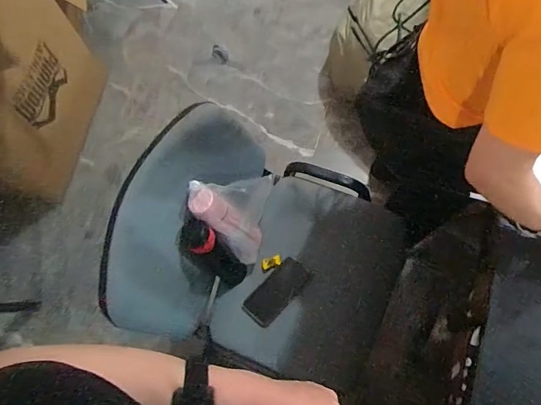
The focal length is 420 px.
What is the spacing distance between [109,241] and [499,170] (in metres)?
0.647

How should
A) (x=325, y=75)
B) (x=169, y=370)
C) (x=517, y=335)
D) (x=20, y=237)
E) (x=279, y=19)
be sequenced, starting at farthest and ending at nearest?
(x=279, y=19) → (x=325, y=75) → (x=20, y=237) → (x=517, y=335) → (x=169, y=370)

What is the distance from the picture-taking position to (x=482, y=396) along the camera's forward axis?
24.67 inches

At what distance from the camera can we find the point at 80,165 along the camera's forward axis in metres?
1.801

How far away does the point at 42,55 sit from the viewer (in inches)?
56.76

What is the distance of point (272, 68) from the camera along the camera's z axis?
6.123 ft

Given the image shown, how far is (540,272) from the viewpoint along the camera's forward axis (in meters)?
0.645

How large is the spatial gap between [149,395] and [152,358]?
3.1 centimetres

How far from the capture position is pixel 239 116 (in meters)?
1.663

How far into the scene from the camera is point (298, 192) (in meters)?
1.087

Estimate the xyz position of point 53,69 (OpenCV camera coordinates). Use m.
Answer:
(-0.756, -0.465, 1.536)

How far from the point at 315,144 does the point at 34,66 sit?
39.97 inches

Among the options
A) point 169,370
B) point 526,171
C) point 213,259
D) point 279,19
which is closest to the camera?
point 169,370

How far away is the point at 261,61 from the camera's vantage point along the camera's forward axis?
186.5 cm

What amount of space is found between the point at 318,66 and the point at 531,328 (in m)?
1.468

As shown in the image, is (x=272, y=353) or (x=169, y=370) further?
(x=272, y=353)

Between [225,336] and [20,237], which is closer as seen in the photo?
[225,336]

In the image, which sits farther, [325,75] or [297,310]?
[325,75]

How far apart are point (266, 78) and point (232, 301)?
3.783 feet

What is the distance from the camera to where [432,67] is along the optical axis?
645mm

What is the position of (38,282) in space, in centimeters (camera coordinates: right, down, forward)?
(-97.0, 33.6, 185.1)

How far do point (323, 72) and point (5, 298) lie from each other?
161.2 cm

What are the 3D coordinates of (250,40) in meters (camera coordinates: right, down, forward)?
(-0.085, -0.714, 1.854)
